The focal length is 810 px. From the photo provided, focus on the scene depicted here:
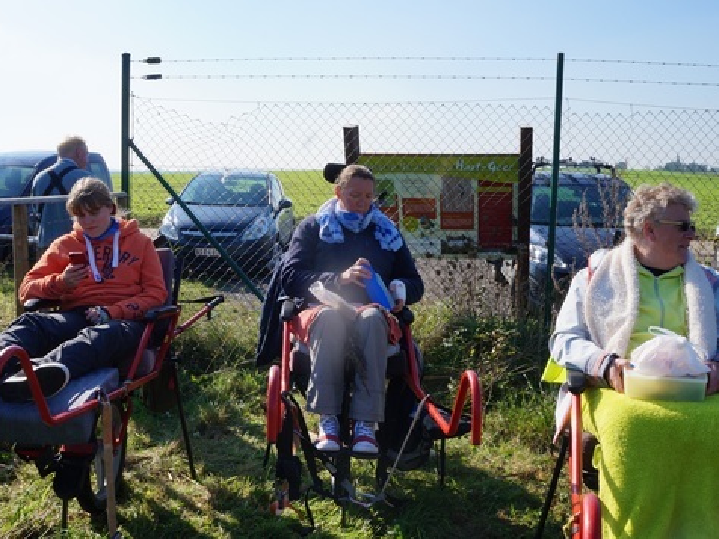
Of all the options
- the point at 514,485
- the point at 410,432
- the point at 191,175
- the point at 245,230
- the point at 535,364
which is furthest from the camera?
the point at 245,230

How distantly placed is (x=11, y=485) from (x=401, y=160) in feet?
10.4

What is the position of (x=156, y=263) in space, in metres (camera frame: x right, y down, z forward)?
(-1.02, -0.03, 4.10)

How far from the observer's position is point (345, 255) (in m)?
4.17

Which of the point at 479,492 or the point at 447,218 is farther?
the point at 447,218

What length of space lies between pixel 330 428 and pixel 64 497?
3.70ft

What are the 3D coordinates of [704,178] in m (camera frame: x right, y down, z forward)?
(2.29, -0.60, 5.35)

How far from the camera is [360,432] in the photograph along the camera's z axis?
353 cm

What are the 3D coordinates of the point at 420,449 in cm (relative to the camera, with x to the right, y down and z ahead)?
(28, 83, 375)

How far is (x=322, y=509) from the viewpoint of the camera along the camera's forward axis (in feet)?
12.7

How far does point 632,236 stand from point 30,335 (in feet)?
8.53

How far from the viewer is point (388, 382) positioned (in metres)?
4.04

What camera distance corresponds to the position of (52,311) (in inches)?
157

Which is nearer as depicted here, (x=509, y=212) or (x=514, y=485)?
(x=514, y=485)

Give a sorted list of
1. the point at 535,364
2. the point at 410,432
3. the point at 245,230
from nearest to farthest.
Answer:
the point at 410,432, the point at 535,364, the point at 245,230

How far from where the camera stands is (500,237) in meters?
5.70

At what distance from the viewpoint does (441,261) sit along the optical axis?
19.1ft

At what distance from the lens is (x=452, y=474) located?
14.0 feet

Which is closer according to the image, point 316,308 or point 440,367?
point 316,308

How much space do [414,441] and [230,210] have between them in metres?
5.99

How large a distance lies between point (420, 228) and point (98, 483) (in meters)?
2.96

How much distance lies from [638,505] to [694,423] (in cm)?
33

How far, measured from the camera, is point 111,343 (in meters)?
3.63
